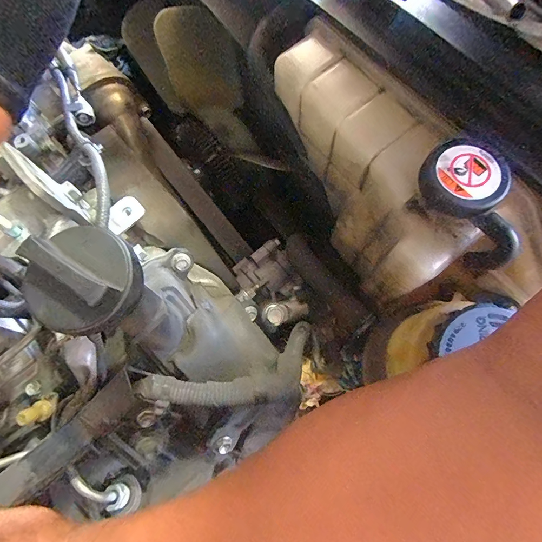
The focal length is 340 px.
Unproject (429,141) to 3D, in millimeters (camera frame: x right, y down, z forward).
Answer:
(112, -91, 239)

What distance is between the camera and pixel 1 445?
0.30m

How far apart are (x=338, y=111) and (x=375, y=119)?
0.03 metres

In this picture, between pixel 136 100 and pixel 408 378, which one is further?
pixel 136 100

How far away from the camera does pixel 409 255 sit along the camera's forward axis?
0.764 ft

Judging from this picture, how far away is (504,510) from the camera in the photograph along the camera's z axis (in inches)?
4.21

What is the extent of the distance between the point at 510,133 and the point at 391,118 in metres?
0.10

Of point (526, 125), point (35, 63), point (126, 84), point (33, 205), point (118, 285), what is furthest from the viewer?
point (126, 84)

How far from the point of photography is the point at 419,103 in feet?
0.84

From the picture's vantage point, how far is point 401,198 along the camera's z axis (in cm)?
23.4

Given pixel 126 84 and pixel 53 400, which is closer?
pixel 53 400

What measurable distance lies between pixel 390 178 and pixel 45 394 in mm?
314

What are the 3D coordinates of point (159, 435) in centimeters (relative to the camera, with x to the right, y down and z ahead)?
(-8.5, 12.7, 26.0)

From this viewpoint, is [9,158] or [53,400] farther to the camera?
[53,400]

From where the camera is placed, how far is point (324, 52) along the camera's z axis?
10.42 inches

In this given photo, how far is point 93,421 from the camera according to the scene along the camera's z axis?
0.771 feet

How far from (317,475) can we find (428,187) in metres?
0.17

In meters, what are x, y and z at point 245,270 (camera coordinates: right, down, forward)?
(-0.031, 0.000, 0.415)

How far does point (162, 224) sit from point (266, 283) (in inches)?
5.65

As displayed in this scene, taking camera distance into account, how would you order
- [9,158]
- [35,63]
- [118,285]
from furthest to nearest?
[35,63] > [9,158] > [118,285]

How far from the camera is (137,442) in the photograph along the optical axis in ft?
0.83

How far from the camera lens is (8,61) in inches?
8.66

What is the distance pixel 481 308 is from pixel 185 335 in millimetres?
189
